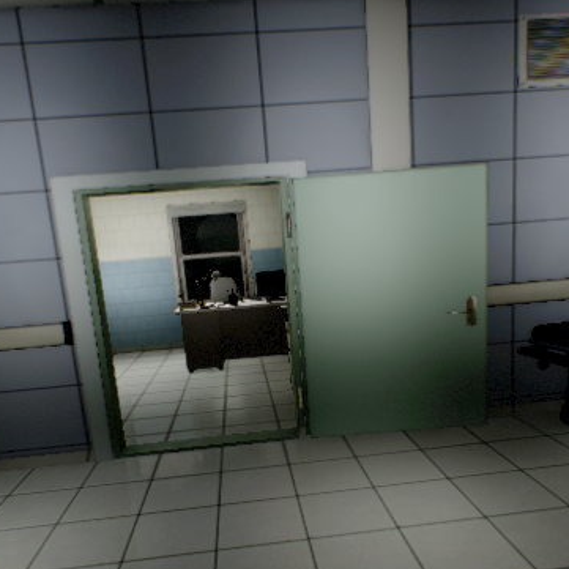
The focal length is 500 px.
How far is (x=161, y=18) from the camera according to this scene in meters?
3.84

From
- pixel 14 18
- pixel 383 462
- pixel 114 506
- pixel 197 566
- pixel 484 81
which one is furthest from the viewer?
pixel 484 81

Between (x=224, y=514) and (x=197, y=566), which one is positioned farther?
(x=224, y=514)

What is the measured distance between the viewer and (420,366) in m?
3.96

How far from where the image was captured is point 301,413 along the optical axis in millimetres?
4067

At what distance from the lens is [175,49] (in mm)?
3853

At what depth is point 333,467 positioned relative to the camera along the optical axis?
3.47 metres

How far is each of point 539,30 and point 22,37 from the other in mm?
3743

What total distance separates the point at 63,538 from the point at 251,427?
1944 millimetres

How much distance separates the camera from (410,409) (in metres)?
3.98

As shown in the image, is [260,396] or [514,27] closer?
[514,27]

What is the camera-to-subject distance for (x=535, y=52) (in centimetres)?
410

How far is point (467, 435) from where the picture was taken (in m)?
3.87

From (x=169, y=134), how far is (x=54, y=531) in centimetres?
281

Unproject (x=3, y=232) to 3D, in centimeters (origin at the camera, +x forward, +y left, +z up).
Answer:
(379, 206, 35)

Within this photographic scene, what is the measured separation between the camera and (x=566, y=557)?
7.43 feet

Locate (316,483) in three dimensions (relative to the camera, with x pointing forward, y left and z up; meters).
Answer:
(3.24, -0.21, -1.35)

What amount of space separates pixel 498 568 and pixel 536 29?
3820 mm

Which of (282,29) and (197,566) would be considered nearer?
(197,566)

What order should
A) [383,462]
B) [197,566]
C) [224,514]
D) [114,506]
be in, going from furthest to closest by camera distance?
[383,462]
[114,506]
[224,514]
[197,566]

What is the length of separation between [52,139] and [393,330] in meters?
2.88

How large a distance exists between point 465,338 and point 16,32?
3919mm

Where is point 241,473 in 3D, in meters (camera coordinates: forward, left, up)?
(3.47, 0.31, -1.37)
